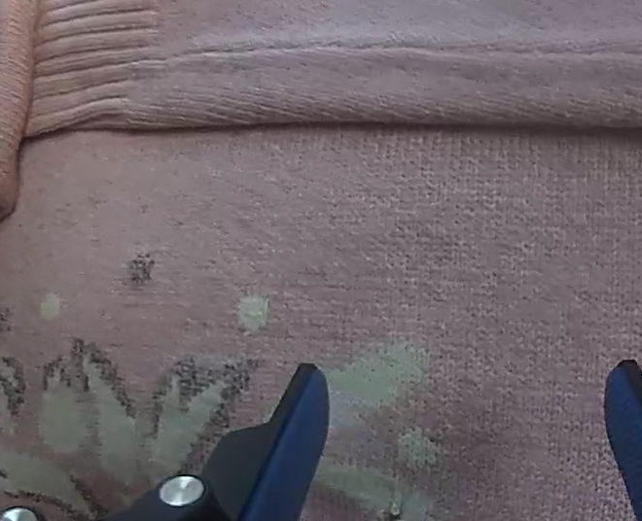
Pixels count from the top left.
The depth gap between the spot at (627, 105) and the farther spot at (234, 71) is 69 millimetres.
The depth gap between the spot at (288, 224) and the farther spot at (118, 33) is 43 millimetres.
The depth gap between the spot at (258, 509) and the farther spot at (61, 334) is 153 millimetres.
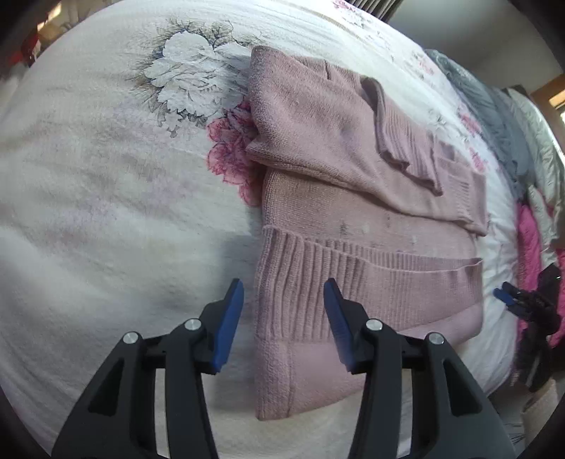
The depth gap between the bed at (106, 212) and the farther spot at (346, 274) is 60 millimetres.
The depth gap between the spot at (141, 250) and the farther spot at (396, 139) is 116 millimetres.
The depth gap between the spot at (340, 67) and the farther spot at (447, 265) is 42 millimetres.
